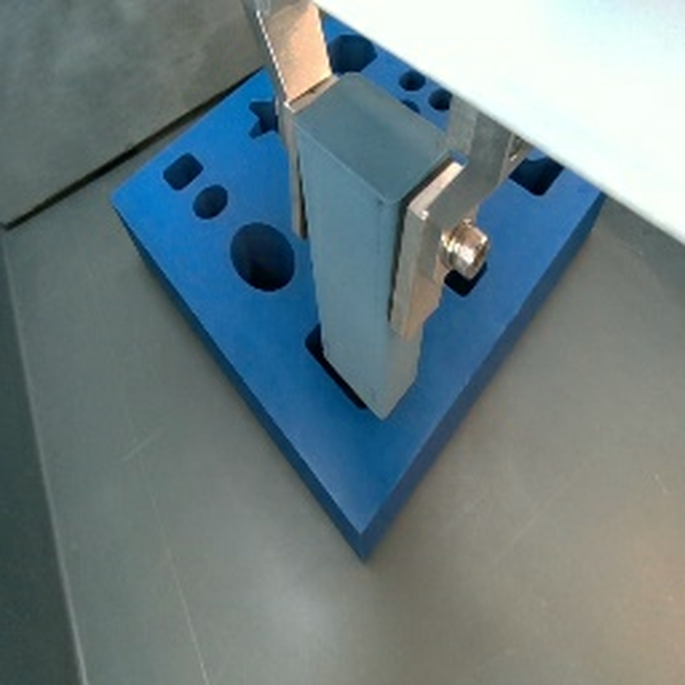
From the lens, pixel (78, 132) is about 0.346m away.
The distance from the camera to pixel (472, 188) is 0.110m.
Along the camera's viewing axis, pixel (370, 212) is 0.117m out.
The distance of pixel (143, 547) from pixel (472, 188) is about 0.216m.
